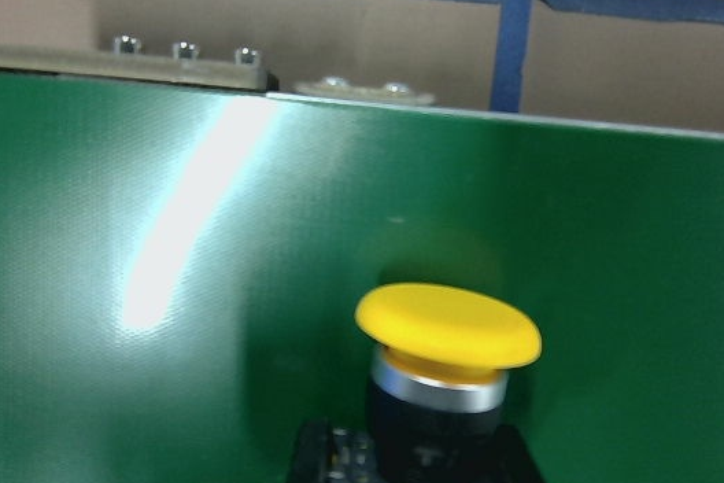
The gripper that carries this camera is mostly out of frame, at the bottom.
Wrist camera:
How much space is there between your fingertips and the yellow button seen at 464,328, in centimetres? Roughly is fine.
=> approximately 4 cm
